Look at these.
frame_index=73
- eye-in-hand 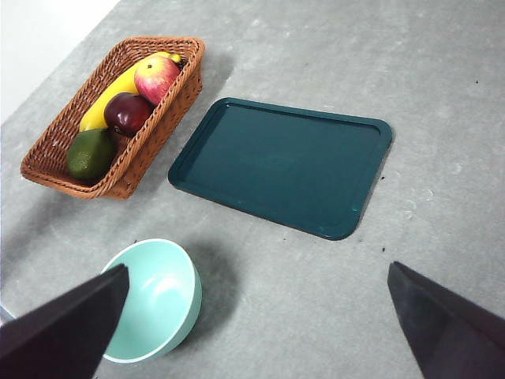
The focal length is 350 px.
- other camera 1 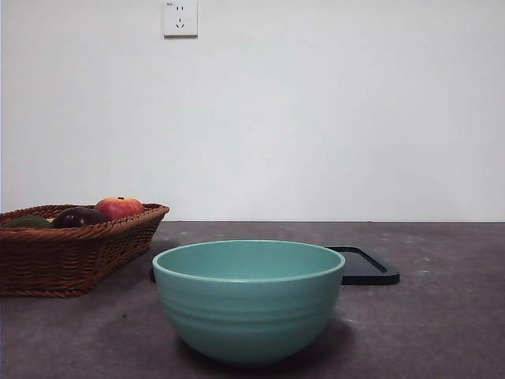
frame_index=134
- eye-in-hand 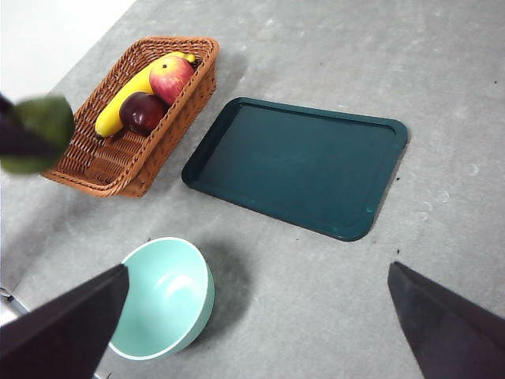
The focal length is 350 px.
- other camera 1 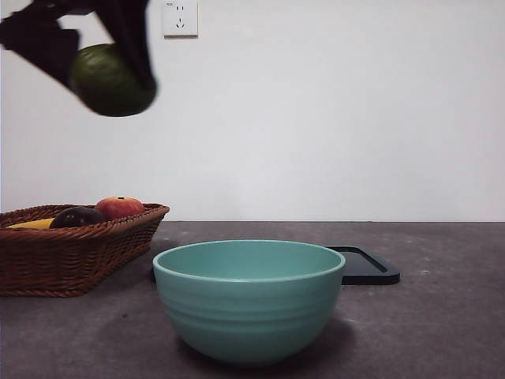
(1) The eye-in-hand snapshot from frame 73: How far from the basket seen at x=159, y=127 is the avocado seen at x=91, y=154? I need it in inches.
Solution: A straight line from the avocado seen at x=91, y=154 to the basket seen at x=159, y=127 would be 3.9 inches long.
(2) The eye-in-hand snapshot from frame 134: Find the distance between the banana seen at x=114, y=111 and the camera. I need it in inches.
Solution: Relative to the camera, the banana seen at x=114, y=111 sits at a depth of 21.6 inches.
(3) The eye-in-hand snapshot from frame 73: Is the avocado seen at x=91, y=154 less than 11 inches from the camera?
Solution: No.
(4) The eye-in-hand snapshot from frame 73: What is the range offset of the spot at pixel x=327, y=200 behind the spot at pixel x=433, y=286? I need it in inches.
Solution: Along the optical axis, the spot at pixel x=327, y=200 is offset behind the spot at pixel x=433, y=286 by 11.8 inches.
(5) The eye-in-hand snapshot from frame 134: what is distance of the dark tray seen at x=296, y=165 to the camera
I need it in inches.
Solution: The camera sees the dark tray seen at x=296, y=165 at a depth of 17.5 inches.
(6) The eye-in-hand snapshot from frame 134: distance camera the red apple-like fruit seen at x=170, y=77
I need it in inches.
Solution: From where the picture was taken, the red apple-like fruit seen at x=170, y=77 is about 20.4 inches away.
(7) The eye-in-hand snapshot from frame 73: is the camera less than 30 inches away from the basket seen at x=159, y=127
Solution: Yes.
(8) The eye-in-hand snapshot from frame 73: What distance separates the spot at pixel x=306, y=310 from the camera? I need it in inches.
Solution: Measured from the camera, the spot at pixel x=306, y=310 is 13.8 inches away.
